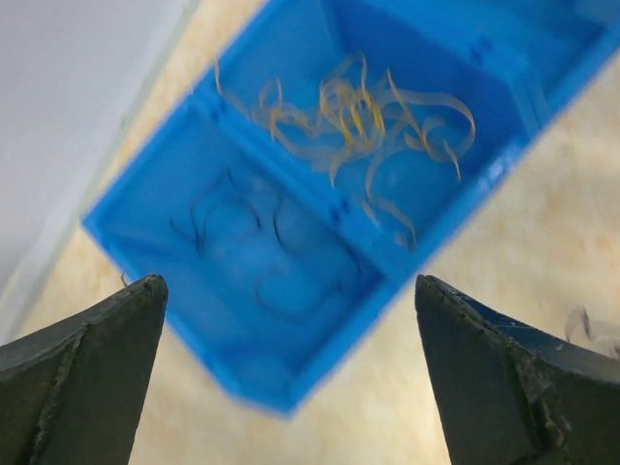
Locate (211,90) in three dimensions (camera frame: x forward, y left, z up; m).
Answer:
(0.356, 0.083, 0.119)

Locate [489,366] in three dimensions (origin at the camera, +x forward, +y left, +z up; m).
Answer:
(0.096, -0.039, -0.029)

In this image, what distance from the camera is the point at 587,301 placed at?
0.363m

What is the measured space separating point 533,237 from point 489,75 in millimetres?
154

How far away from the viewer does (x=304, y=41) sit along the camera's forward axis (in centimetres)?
40.7

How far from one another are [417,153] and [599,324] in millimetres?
209

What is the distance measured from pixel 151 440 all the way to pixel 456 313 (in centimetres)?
41.7

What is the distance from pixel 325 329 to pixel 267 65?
0.830 ft

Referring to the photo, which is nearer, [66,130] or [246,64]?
[246,64]

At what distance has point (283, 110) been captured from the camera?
0.442 m

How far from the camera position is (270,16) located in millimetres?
361

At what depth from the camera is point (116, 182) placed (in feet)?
1.191

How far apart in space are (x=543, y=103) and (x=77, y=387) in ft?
1.156

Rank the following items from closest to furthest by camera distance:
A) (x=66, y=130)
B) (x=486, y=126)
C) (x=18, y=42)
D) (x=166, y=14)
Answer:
(x=486, y=126)
(x=18, y=42)
(x=66, y=130)
(x=166, y=14)

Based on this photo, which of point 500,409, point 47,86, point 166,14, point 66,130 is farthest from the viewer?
point 166,14

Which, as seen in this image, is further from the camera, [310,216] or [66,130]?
[66,130]

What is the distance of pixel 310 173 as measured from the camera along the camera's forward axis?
32.2 cm

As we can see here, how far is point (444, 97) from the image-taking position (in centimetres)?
37.8

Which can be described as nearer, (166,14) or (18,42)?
(18,42)

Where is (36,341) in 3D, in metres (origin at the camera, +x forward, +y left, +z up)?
(0.087, 0.058, -0.023)

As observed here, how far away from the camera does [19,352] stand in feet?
0.266

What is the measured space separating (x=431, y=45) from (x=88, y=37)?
364 millimetres

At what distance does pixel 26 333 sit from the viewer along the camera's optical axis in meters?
0.488
